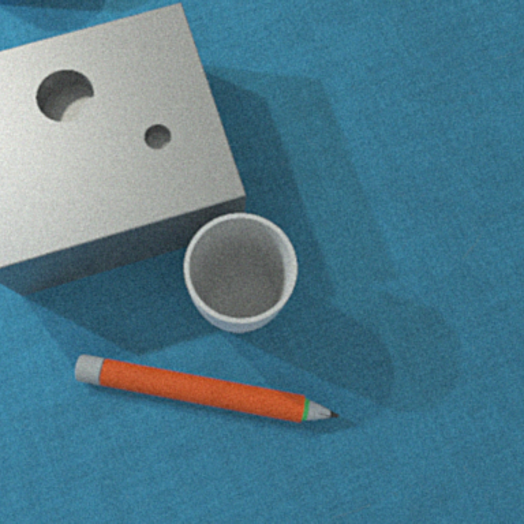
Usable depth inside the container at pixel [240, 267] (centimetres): 5 cm
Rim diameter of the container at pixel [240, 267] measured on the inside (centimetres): 4 cm
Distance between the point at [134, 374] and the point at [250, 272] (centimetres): 8 cm
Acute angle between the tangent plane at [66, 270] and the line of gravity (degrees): 0°
